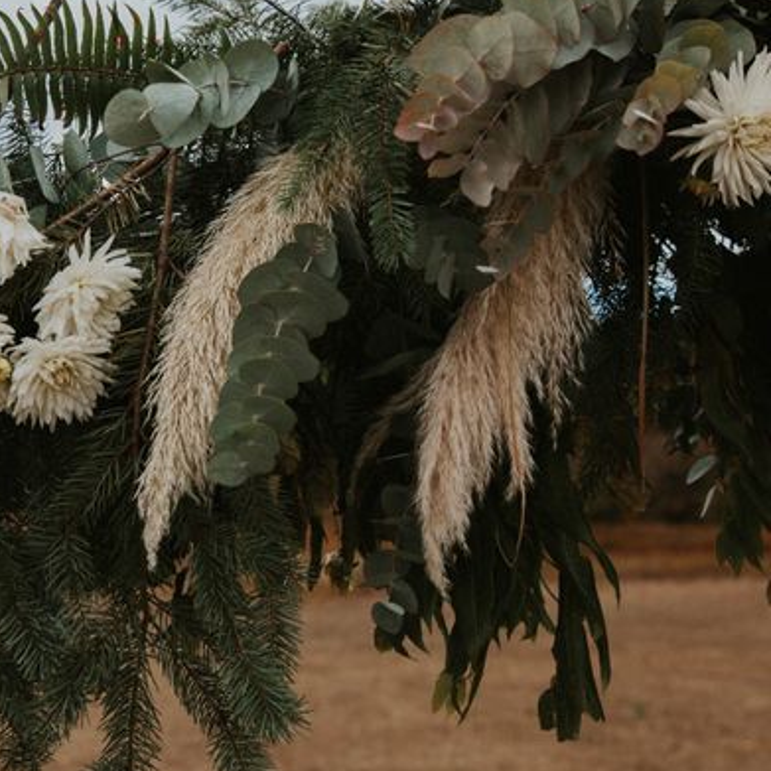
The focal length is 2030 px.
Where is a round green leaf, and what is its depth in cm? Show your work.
Pixel: (277, 353)
Edge pixels: (233, 350), (318, 361)
Span in pixels = √((318 − 233)² + (361 − 350)²) = 86 px
Physical span ≈ 5.9 cm
Distance = focal length × physical span / span in pixels = 2030 × 5.9 / 86 = 139.3 cm
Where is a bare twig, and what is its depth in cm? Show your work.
Pixel: (645, 326)
Edge pixels: (641, 160), (641, 503)
Span in pixels = 503 − 160 = 343 px
Physical span ≈ 25.3 cm
Distance = focal length × physical span / span in pixels = 2030 × 25.3 / 343 = 149.7 cm
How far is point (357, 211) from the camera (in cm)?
155.1
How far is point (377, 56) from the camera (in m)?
1.545
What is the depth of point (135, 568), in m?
1.573
